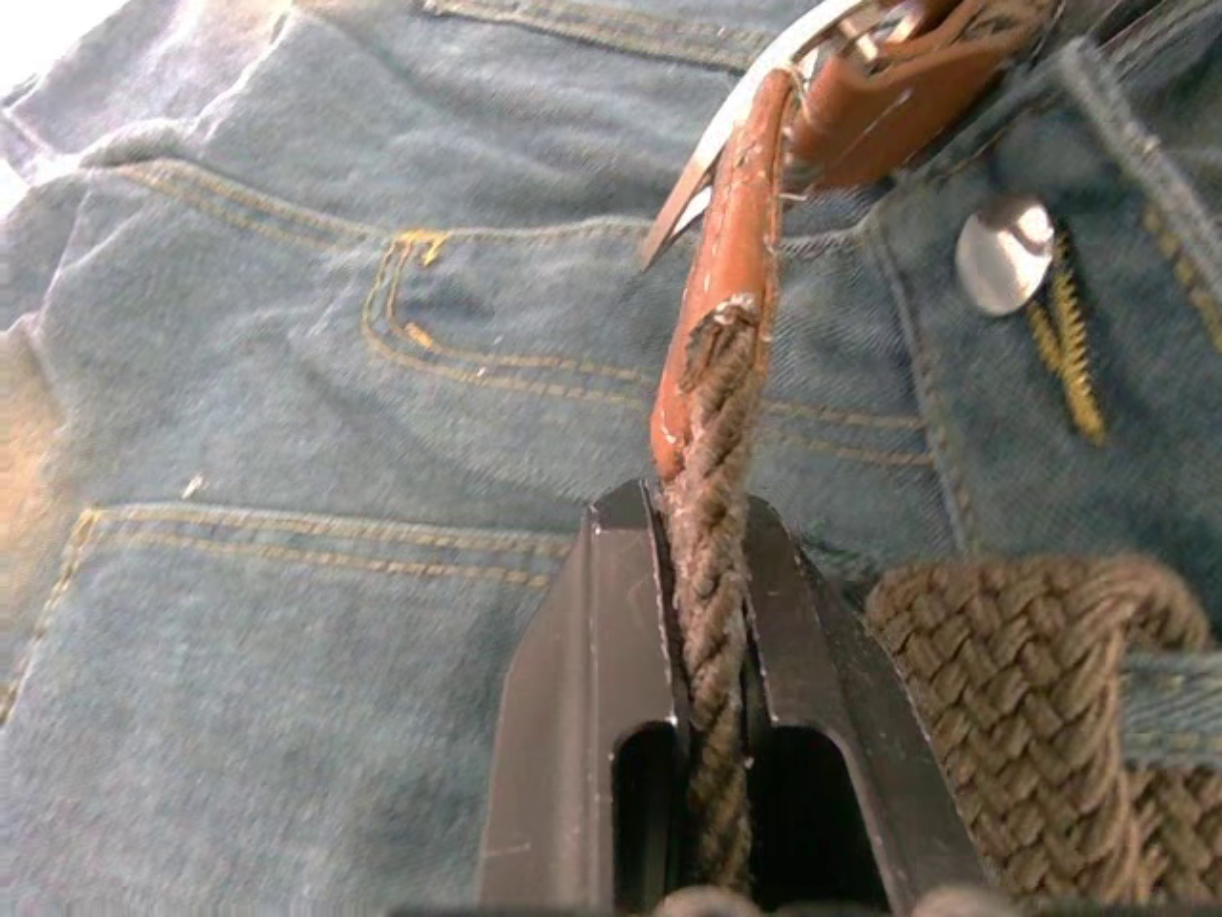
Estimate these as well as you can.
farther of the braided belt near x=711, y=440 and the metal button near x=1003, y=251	the metal button
